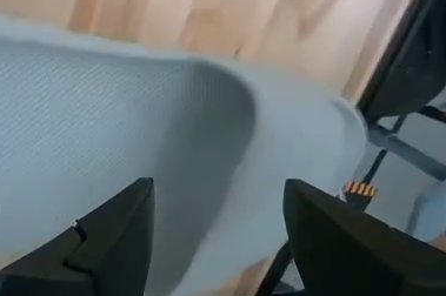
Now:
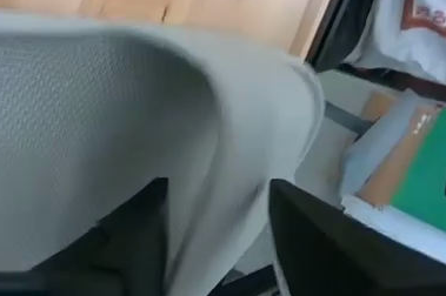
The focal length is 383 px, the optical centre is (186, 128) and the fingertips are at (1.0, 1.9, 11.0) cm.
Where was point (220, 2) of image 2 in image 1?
[282, 47]
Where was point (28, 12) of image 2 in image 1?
[137, 44]
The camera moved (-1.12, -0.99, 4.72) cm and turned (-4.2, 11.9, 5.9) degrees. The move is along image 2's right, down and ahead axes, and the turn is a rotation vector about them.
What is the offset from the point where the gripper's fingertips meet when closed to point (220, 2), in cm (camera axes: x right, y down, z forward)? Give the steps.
In image 1: (282, 47)
Lens distortion: small
Corrected for the turn = (282, 47) rotated by (4.2, -11.9, -5.9) degrees = (192, 14)
Shift in x = 192 - 220 = -28 px
Pixels from centre = 192 - 186 = 6 px
Depth = (focal length * move right - pixels from centre * move ahead) / shift = (383 * (-1.12) - 6 * 4.72) / (-28) = (-428.96 - 28.32) / (-28) = -457.28 / (-28) = 16.3 cm
Right of the camera = (x - centre x) * depth / focal length = (220 - 186) * 16.3 / 383 = 1.4 cm
Down from the camera = (y - centre y) * depth / focal length = (2 - 128) * 16.3 / 383 = -5.4 cm
From the fingertips = (right, down, depth) - fingertips = (1.4, -5.4, 16.3) - (1.0, 1.9, 11.0) = (0.4, -7.3, 5.3) cm
Between the fingers? no
